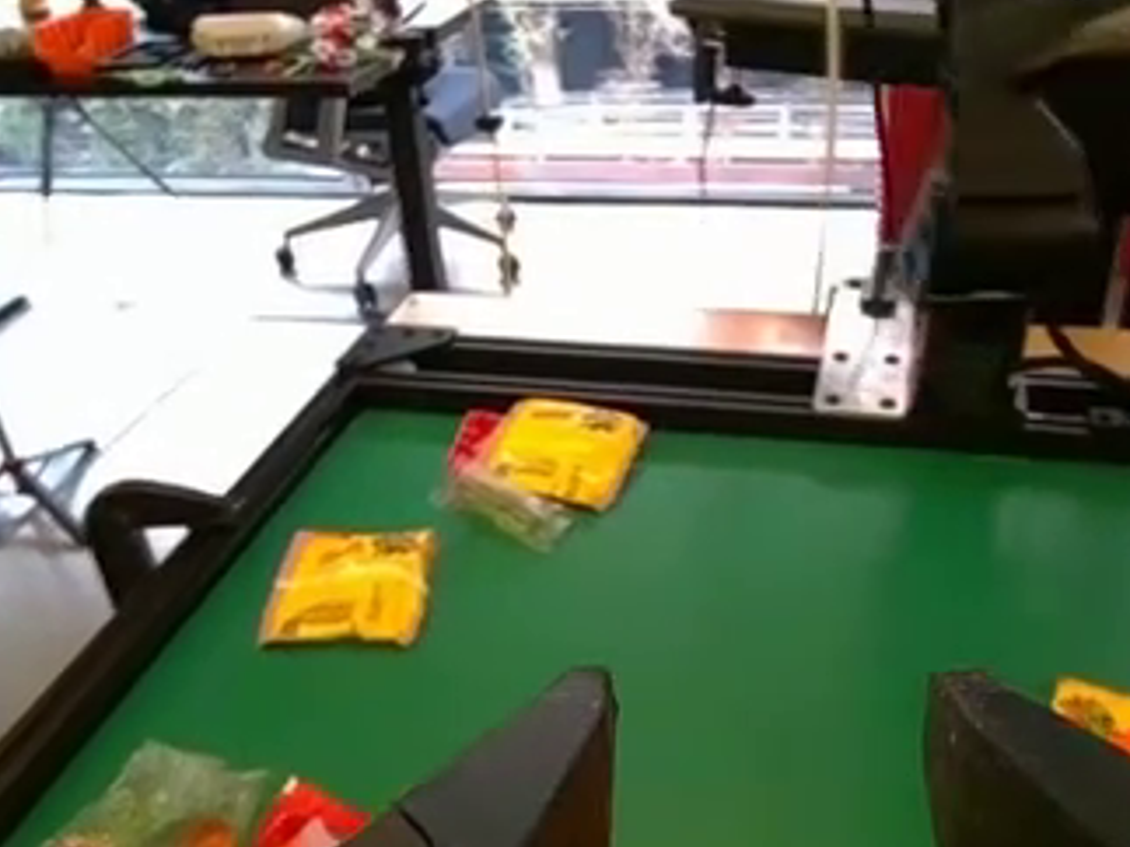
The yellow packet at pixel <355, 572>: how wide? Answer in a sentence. A gripper closing on the yellow packet at pixel <355, 572> needs an opening of about 2.9 in.
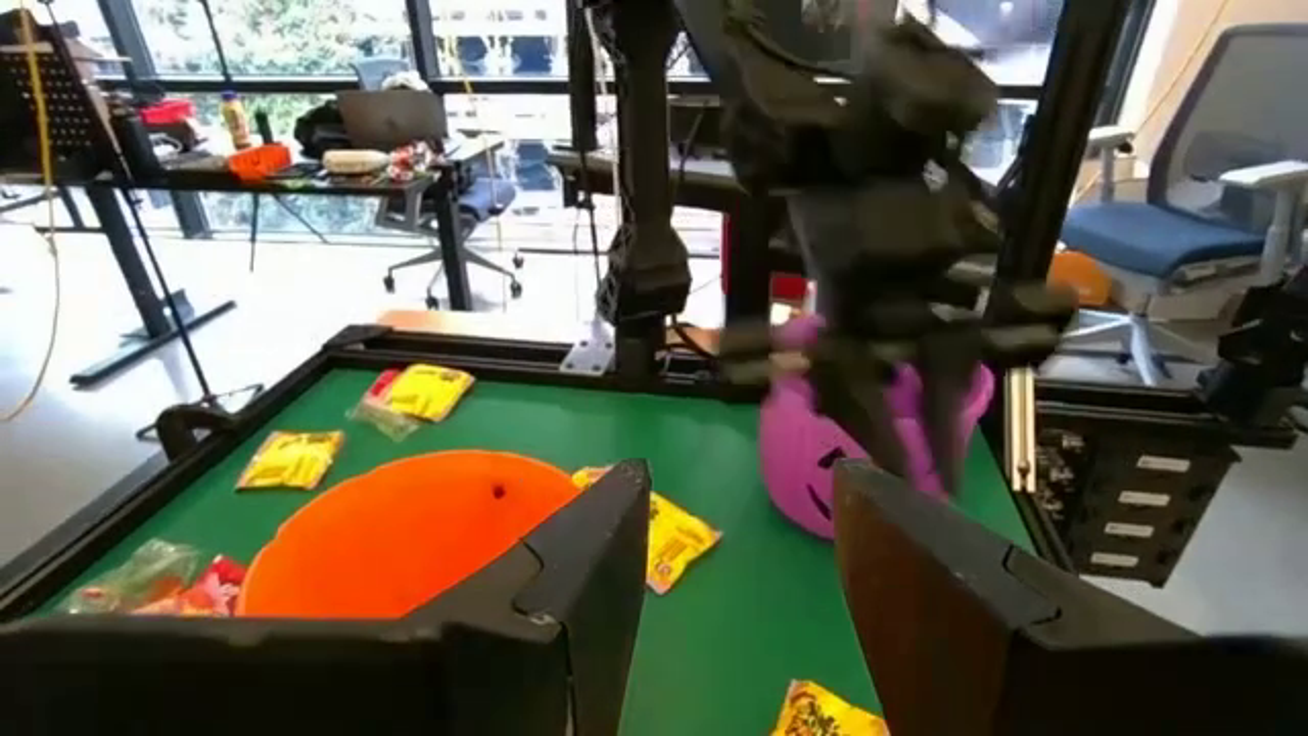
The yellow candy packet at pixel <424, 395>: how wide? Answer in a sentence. A gripper closing on the yellow candy packet at pixel <424, 395> needs an opening of about 3.0 in.
